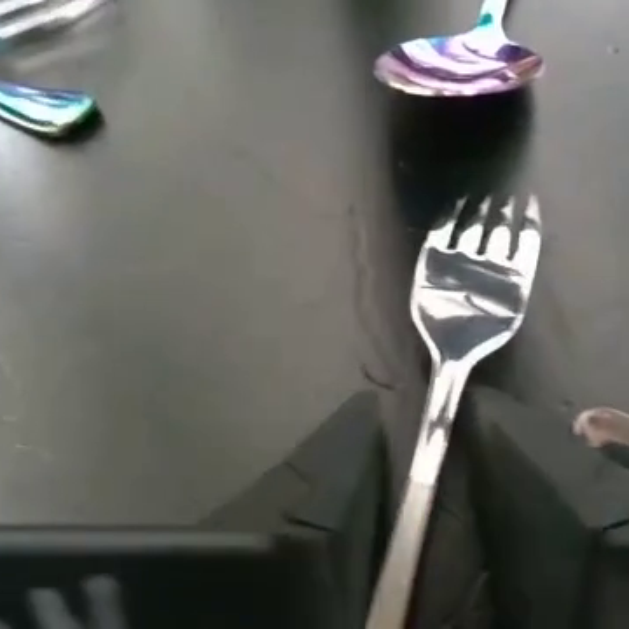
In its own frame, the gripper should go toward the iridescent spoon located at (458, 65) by 8 millimeters to the right and 64 millimeters up.
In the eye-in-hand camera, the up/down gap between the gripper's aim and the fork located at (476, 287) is 26 millimeters up.
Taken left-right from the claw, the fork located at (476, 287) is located 7 millimeters to the right.
